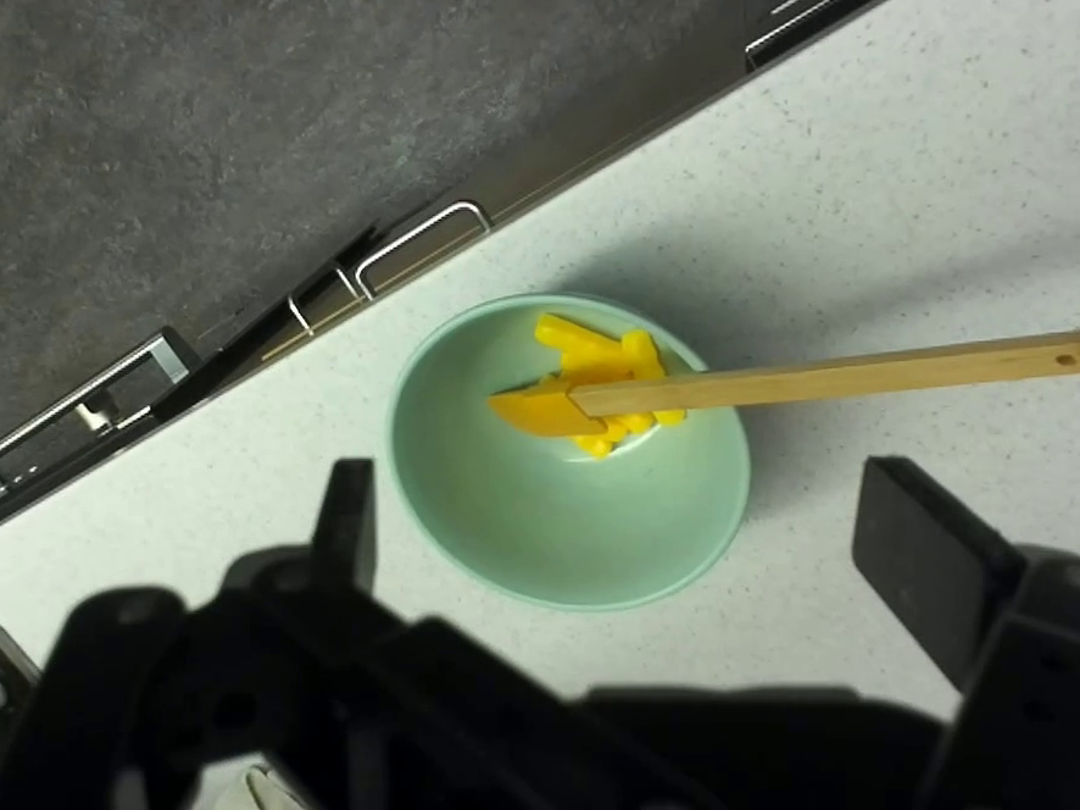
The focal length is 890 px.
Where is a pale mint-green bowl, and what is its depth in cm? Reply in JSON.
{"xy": [585, 533], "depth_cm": 44.2}
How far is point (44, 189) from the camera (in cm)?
150.8
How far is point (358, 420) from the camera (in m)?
0.513
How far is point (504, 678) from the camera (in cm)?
9.0
